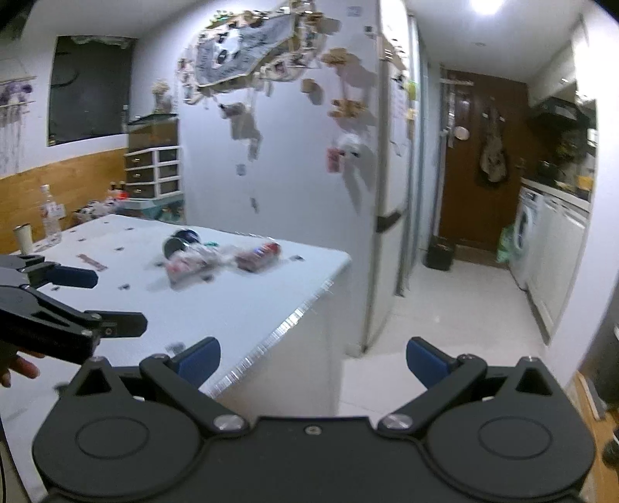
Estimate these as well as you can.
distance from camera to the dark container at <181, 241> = 0.56 m.
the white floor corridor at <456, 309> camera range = 1.79 m.
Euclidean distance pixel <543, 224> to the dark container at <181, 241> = 2.24 m.
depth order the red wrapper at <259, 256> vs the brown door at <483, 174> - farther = The brown door.
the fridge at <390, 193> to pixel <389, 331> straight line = 0.81 m.
